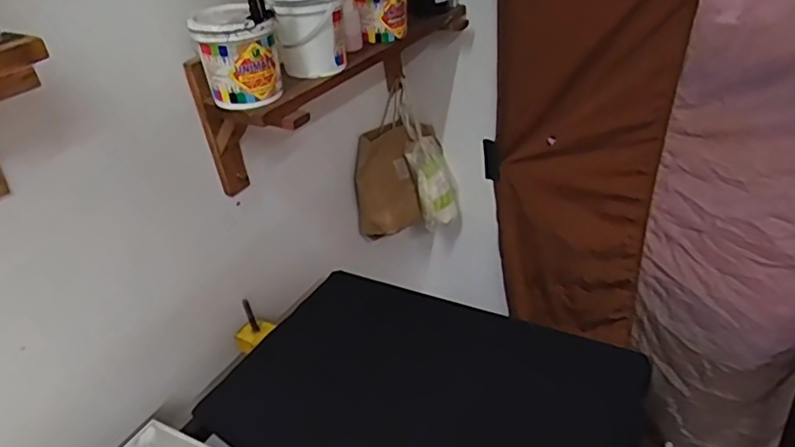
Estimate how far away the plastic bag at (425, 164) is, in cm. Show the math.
Endpoints: (402, 80), (442, 224)
Physical size ≈ 38.3 cm
Size in pixels = √((442 − 402)² + (224 − 80)²) = 149 px
Focal length ≈ 570 px
Depth = focal length × physical size / size in pixels = 570 × 38.3 / 149 = 146.5 cm
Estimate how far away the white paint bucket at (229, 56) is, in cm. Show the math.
Endpoints: (225, 4), (251, 109)
Physical size ≈ 16.2 cm
Size in pixels = √((251 − 225)² + (109 − 4)²) = 108 px
Depth = focal length × physical size / size in pixels = 570 × 16.2 / 108 = 85.5 cm
